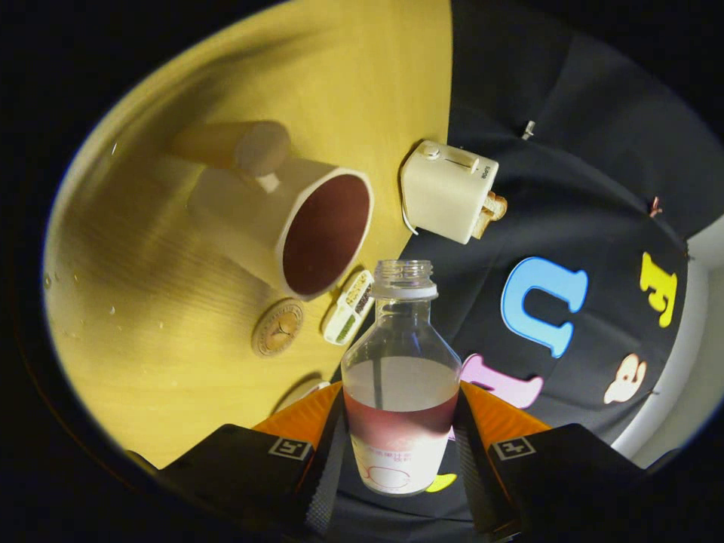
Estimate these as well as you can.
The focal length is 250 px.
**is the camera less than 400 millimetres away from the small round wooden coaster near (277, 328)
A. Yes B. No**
A

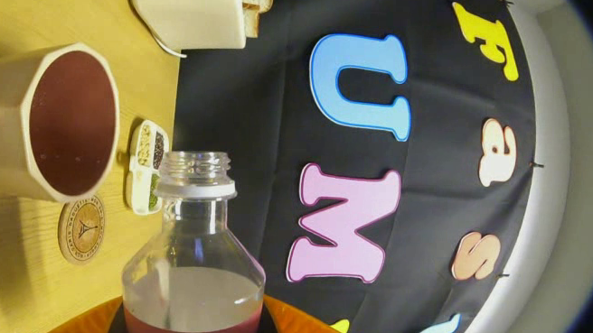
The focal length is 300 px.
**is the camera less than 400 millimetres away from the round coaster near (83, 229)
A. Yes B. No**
A

